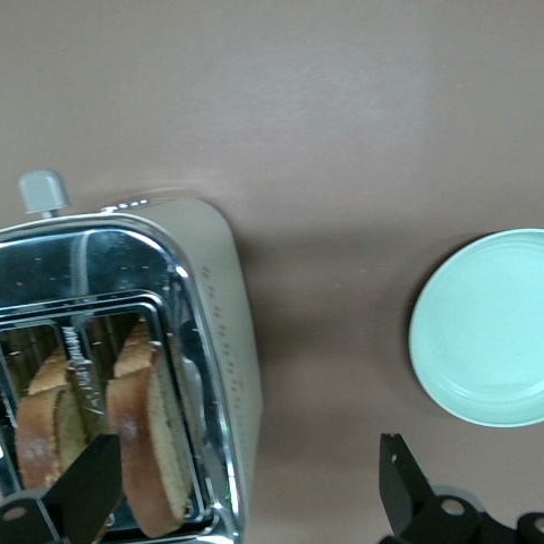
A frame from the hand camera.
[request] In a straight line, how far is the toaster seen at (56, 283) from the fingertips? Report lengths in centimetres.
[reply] 14.6 centimetres
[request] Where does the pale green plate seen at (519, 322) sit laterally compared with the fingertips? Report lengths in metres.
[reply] right by 0.243 metres
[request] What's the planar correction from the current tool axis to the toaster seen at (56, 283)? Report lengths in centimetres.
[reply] left by 11.2 centimetres; up by 5.2 centimetres
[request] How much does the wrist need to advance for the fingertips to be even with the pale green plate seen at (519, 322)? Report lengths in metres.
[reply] 0.262 metres
